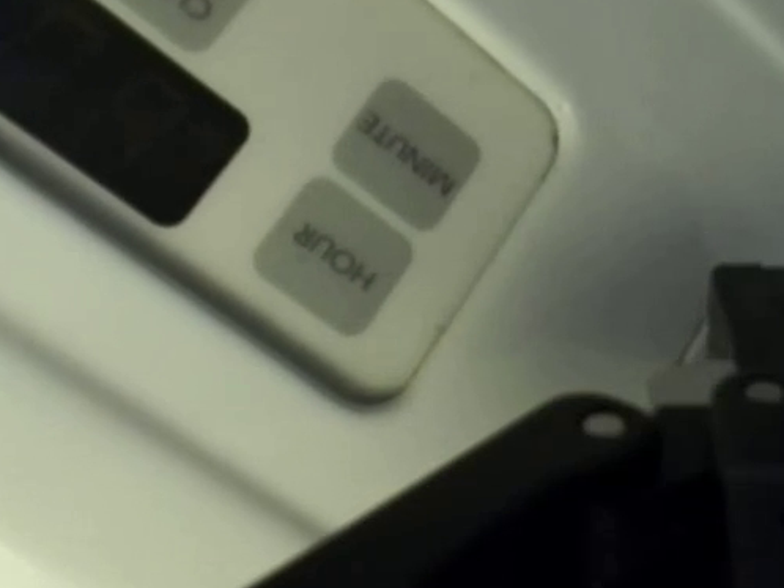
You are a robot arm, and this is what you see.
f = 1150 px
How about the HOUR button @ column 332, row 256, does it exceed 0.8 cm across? yes
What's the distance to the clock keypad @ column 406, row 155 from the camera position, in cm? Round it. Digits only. 17
